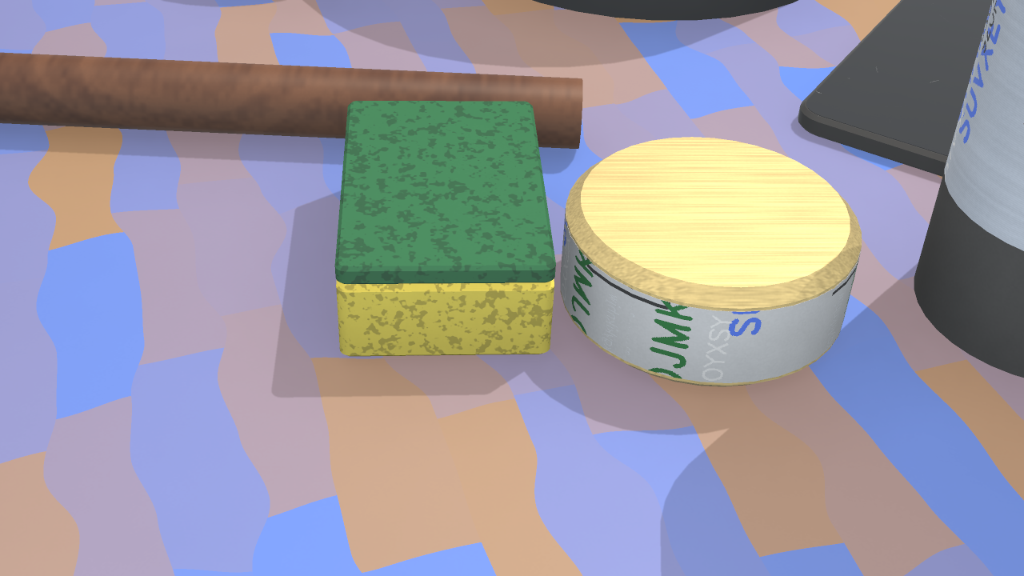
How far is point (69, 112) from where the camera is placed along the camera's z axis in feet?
1.452

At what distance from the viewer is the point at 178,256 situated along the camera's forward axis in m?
0.398

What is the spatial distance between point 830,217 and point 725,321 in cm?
5.2

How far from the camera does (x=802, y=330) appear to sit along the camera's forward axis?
34.9 centimetres

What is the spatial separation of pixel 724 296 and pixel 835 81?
0.604 feet

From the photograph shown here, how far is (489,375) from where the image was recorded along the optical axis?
0.359m

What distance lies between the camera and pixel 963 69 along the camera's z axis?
50.0 cm

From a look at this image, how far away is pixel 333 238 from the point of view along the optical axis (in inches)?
16.11

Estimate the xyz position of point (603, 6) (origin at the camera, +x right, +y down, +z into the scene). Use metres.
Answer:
(0.039, -0.119, 0.543)

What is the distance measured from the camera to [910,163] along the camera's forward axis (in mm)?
455

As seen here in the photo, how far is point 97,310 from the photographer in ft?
1.233

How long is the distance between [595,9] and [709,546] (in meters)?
0.295

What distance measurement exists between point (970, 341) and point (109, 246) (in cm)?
26.2

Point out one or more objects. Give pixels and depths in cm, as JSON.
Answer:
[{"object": "can", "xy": [708, 261], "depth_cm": 34.7}]

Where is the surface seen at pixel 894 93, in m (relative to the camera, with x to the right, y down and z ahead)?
(0.144, -0.073, 0.483)

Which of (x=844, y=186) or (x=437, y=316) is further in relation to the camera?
(x=844, y=186)

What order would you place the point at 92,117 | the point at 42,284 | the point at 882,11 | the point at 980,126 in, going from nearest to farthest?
the point at 980,126 < the point at 42,284 < the point at 92,117 < the point at 882,11
